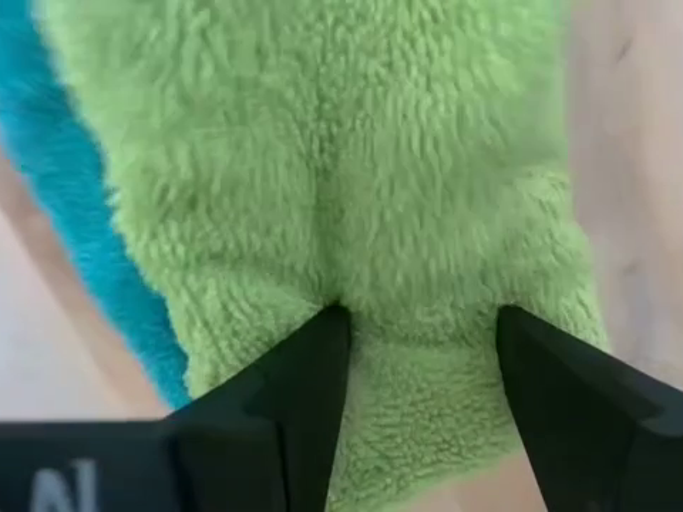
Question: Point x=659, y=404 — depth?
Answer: Roughly 6.0cm from the viewpoint.

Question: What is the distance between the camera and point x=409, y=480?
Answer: I'd say 11.9cm.

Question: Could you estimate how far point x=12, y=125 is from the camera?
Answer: 12.6cm from the camera.

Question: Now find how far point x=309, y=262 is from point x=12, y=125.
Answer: Somewhere around 8.5cm.

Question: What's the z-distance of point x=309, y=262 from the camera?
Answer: Roughly 11.5cm from the viewpoint.

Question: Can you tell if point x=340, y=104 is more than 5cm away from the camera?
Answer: yes

